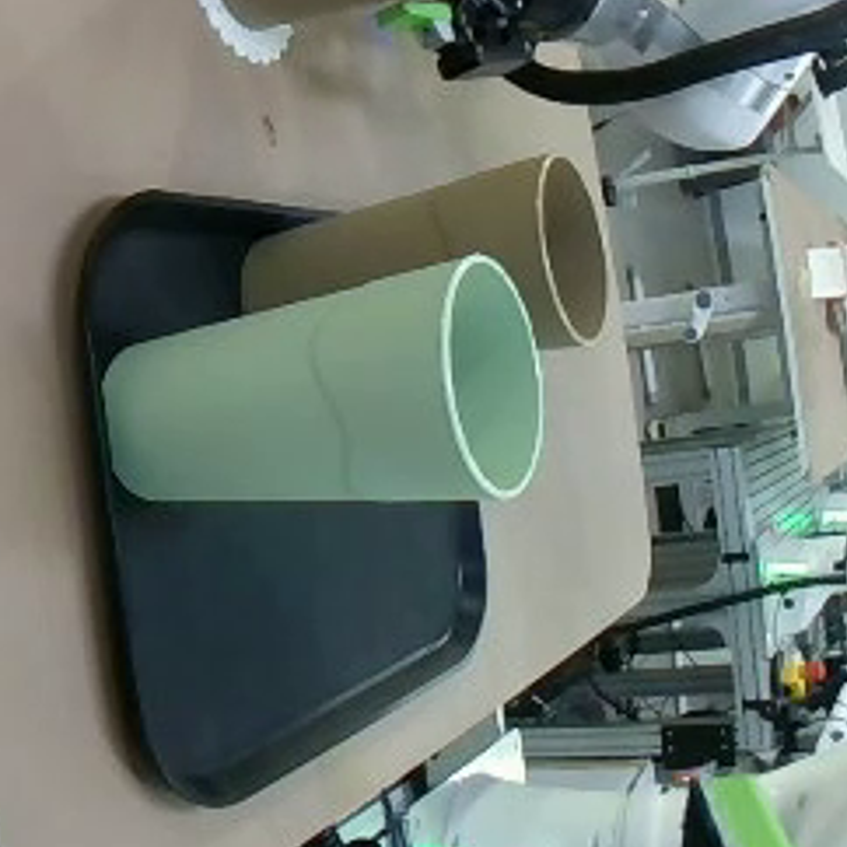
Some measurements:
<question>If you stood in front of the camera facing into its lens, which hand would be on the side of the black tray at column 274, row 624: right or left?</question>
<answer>Right.</answer>
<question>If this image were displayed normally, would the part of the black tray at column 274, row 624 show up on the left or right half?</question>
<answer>Left.</answer>
